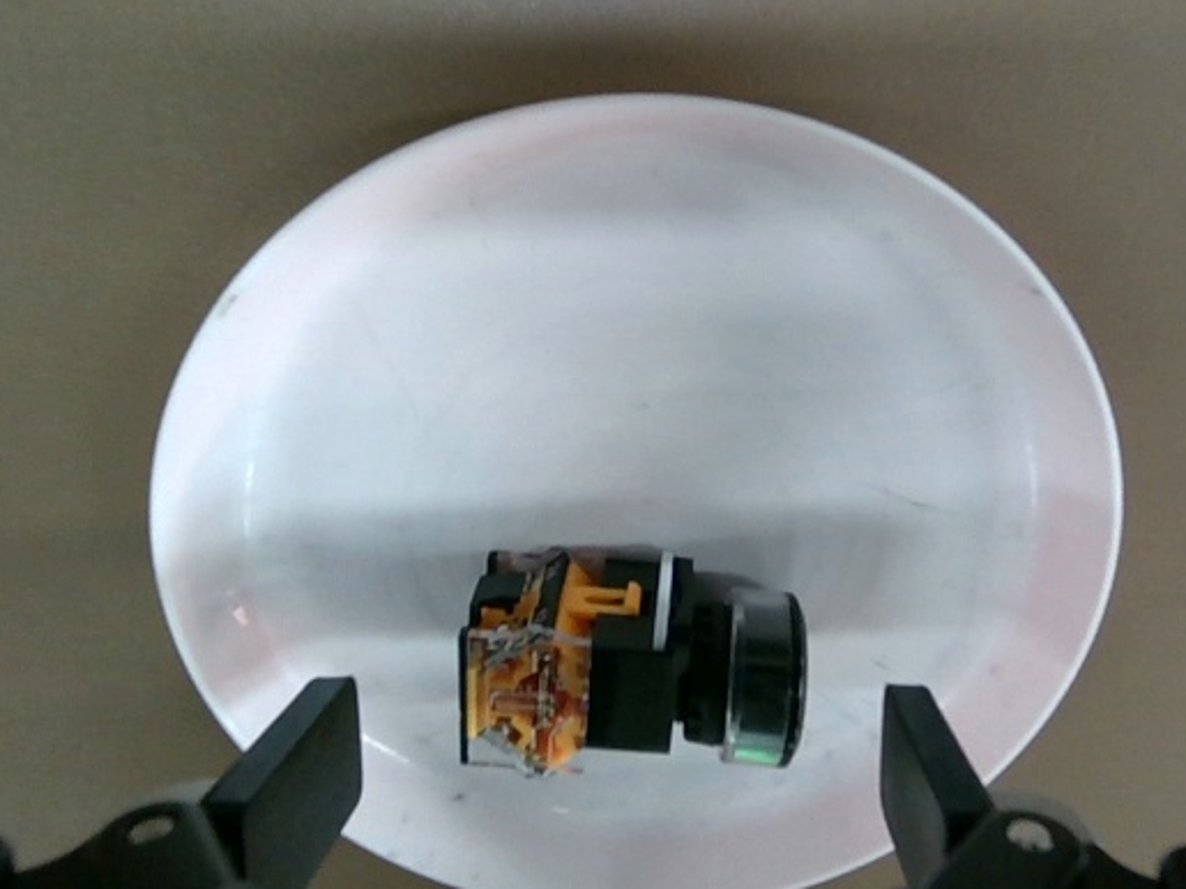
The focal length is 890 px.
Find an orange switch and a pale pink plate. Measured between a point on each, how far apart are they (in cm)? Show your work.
Orange switch: at (613, 657), depth ≈ 16.3 cm
Pale pink plate: at (636, 286), depth ≈ 16.3 cm
Gap in the image plane ≈ 6.8 cm
Depth gap = 16.3 - 16.3 = 0.0 cm
Straight-line distance = sqrt(gap in the image plane^2 + depth gap^2) = sqrt(6.8^2 + 0.0^2) = 6.8 cm
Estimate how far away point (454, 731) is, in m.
0.200
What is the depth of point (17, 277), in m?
0.159
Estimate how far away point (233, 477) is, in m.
0.168
